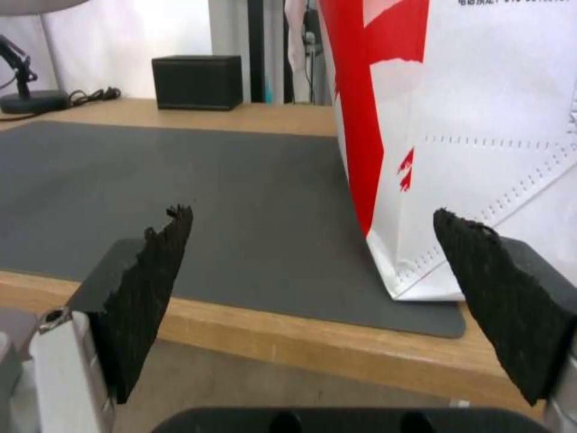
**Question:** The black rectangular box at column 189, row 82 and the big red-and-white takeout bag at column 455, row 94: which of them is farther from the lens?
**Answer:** black rectangular box

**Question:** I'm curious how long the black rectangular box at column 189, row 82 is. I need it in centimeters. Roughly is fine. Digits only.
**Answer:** 22

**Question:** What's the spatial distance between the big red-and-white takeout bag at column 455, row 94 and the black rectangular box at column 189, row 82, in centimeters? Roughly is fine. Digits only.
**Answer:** 69

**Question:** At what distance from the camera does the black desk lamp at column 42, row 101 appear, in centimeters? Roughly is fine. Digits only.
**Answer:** 75

